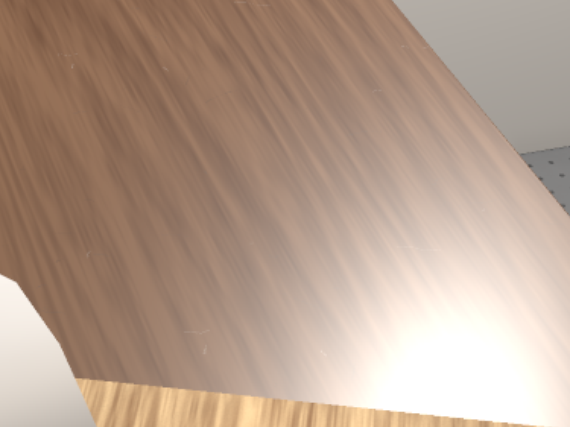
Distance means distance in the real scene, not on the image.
### Tell me the distance between point (x=365, y=268) and point (x=72, y=38).
210 millimetres

### What distance is point (x=72, y=38) from the camera at?
741 millimetres

### What depth would a depth sensor at the camera report for point (x=219, y=301)?
590 millimetres

### How far is point (x=172, y=328) away from point (x=219, y=301)?
24 millimetres

### Give me the depth of point (x=172, y=328).
576 millimetres

### What's the camera's distance to point (x=365, y=268)?
611 millimetres

